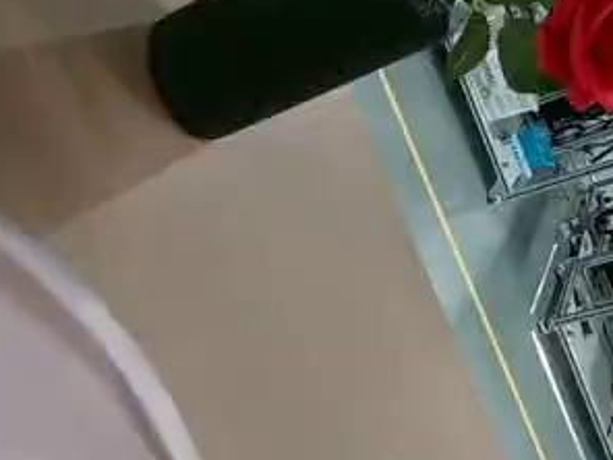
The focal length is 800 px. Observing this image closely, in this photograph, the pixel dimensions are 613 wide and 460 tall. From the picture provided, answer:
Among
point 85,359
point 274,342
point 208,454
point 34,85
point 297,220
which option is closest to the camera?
point 85,359

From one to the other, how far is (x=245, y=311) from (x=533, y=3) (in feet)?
0.883

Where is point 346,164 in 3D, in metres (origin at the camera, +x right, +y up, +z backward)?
(0.037, 0.061, -0.762)

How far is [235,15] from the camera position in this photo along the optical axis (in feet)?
1.666

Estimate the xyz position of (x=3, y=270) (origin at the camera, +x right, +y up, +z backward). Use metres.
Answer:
(-0.067, -0.009, -0.174)

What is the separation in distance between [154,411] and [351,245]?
1.828ft

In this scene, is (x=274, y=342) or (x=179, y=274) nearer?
(x=179, y=274)

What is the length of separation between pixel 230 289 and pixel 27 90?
191mm

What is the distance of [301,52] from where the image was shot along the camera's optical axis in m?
0.497

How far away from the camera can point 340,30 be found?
0.482 metres

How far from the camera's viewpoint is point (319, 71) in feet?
1.655

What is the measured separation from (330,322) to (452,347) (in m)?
0.251

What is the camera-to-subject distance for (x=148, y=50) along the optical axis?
0.544 metres

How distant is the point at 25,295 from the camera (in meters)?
0.175

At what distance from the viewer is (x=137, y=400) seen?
17.2 centimetres

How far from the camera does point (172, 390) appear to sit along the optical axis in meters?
0.469

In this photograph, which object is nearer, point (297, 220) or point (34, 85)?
point (34, 85)

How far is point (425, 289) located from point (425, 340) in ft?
0.205

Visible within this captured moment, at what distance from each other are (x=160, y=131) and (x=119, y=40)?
0.065 metres

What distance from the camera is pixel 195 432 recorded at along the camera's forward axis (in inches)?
18.74

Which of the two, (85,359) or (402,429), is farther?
(402,429)

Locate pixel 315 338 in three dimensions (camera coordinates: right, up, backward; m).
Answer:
(0.007, -0.084, -0.622)

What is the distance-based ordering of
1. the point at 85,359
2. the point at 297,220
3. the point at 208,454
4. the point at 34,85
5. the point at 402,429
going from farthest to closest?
the point at 402,429, the point at 297,220, the point at 208,454, the point at 34,85, the point at 85,359
